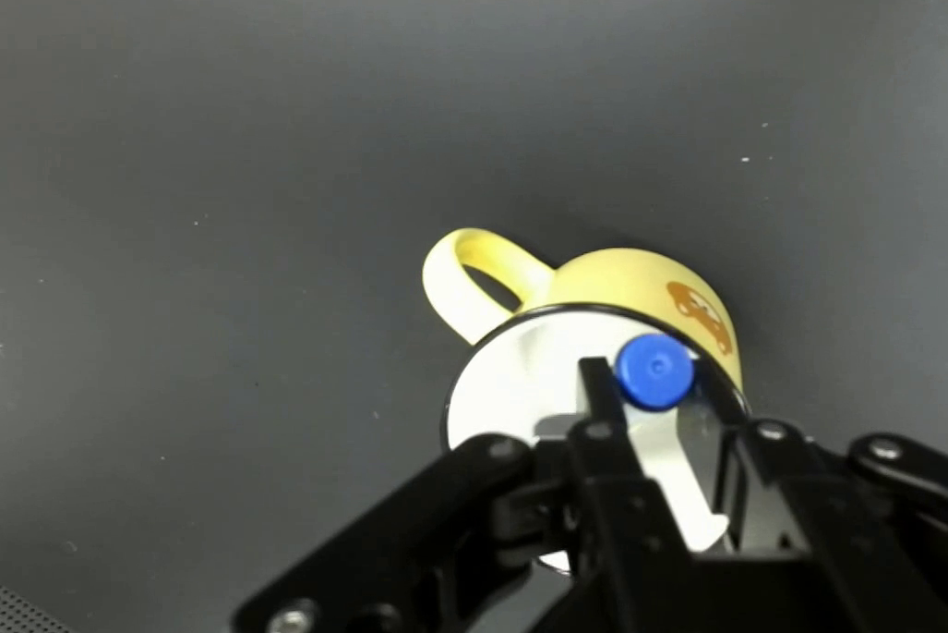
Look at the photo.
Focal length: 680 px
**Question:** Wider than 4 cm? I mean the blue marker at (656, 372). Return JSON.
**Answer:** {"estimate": false}

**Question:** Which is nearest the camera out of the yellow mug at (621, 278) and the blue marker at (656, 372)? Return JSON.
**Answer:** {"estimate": "blue marker"}

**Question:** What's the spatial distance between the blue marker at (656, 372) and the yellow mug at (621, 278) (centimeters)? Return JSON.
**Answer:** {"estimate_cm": 6.4}

